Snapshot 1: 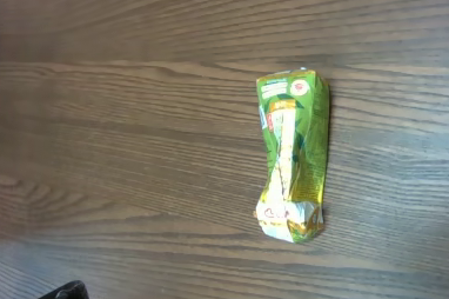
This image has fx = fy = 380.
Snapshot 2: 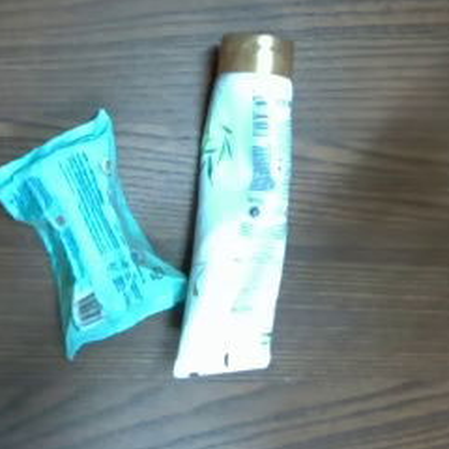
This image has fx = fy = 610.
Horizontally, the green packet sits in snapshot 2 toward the left.
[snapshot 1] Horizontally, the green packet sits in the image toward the right.
